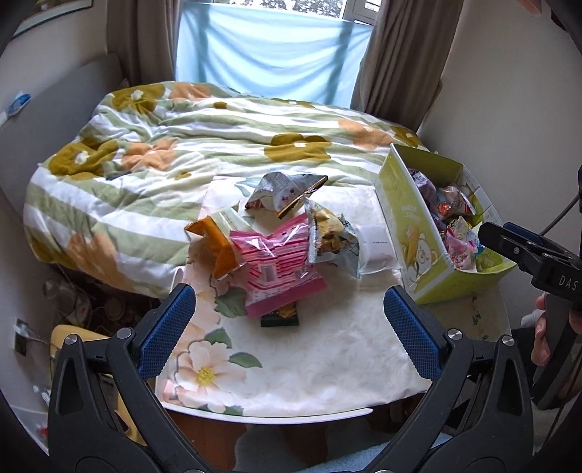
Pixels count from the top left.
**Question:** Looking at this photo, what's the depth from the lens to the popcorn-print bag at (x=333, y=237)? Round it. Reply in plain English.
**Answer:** In camera coordinates, the popcorn-print bag at (x=333, y=237) has a depth of 31 cm.

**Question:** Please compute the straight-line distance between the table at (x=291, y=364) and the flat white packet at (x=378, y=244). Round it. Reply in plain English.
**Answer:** Taking depth into account, the table at (x=291, y=364) and the flat white packet at (x=378, y=244) are 24 cm apart.

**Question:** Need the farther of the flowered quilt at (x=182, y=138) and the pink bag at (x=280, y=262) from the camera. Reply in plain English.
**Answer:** In terms of distance to the camera, between the flowered quilt at (x=182, y=138) and the pink bag at (x=280, y=262) the larger belongs to the flowered quilt.

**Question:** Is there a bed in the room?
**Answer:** Yes, there is a bed near the window.

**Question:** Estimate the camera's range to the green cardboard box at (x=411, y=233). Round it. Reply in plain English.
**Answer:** The green cardboard box at (x=411, y=233) lies at roughly 34 cm from the camera.

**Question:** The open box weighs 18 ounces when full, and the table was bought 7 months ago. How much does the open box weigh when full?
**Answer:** The open box weighs 18 ounces when full.

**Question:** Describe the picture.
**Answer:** A wide view of a bedroom shows several snack packets on a flower-patterned table, with an open box of more packets beside it and a bed behind.

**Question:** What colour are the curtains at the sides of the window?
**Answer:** greyish brown

